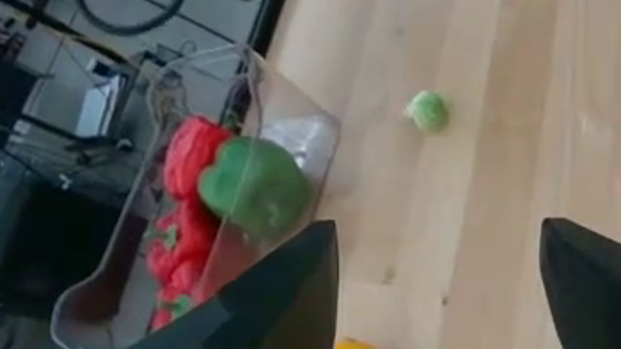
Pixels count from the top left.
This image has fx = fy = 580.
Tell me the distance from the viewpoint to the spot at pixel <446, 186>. Depth: 38.9 centimeters.
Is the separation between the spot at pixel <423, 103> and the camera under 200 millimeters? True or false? false
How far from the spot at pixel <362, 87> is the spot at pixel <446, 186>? Best guess: 14.8 centimeters.
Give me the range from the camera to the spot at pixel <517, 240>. Somewhere near 33.3 centimeters.
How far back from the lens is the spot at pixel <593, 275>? Looks like 7.8 centimeters.
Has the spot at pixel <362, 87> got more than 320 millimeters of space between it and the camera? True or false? true
